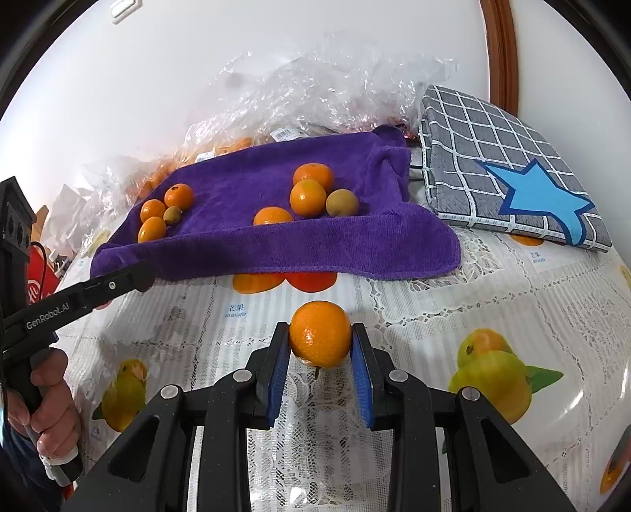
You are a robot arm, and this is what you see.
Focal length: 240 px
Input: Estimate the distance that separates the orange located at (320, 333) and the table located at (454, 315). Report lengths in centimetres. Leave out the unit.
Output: 8.9
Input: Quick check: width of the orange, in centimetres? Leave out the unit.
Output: 2.8
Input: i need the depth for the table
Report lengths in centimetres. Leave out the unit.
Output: 13.3
